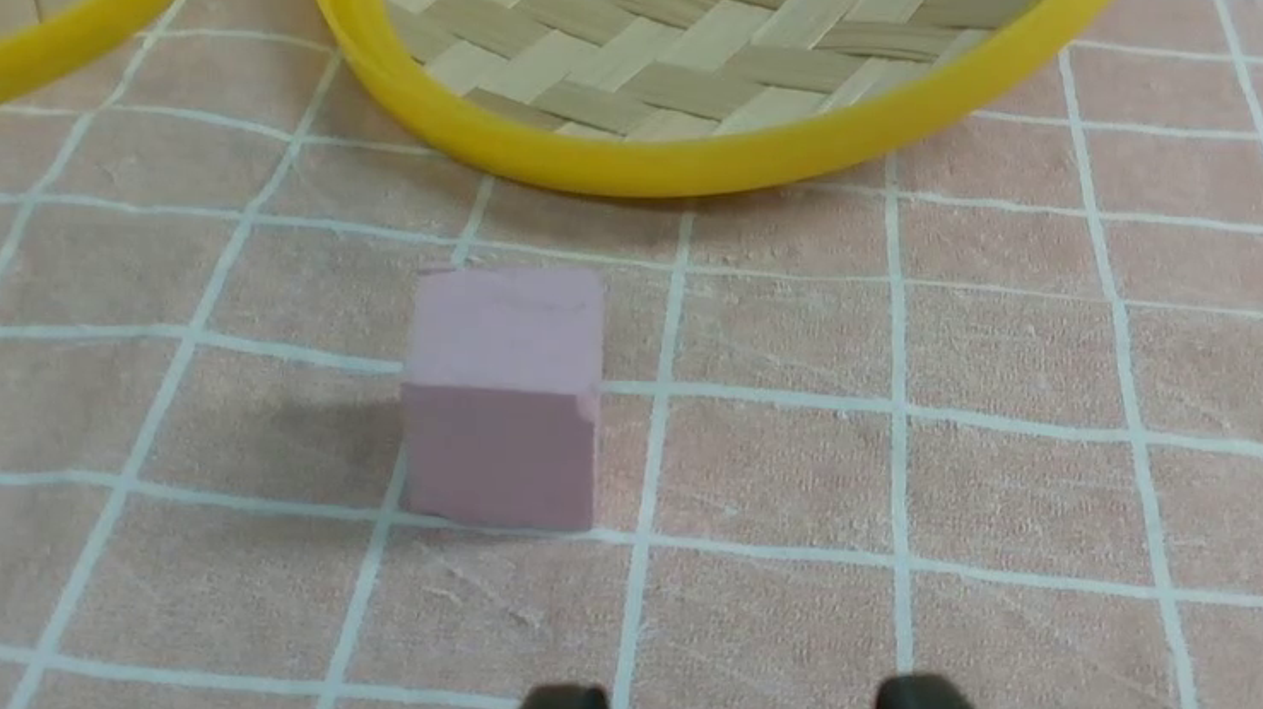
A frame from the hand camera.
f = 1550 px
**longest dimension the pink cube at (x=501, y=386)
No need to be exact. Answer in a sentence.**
The overall length of the pink cube at (x=501, y=386) works out to 5 cm.

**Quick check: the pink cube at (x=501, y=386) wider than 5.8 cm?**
no

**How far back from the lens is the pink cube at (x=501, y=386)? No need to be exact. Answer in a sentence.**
From where the picture was taken, the pink cube at (x=501, y=386) is about 27 cm away.

